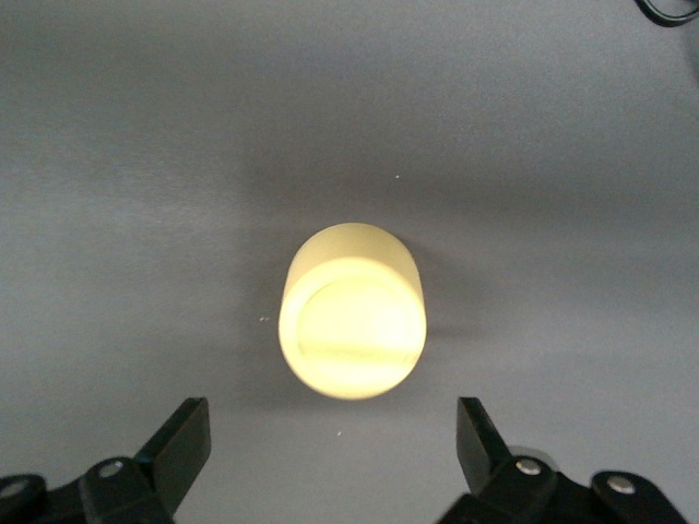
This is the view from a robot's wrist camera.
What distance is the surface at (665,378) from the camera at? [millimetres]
Roughly 257 millimetres
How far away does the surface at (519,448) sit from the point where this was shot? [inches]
Roughly 10.3 inches
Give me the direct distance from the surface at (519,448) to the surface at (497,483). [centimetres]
Roughly 18.9 centimetres
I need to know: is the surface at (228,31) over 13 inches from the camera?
No
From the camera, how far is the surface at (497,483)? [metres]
Roughly 0.099 metres
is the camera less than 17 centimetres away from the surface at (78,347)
No
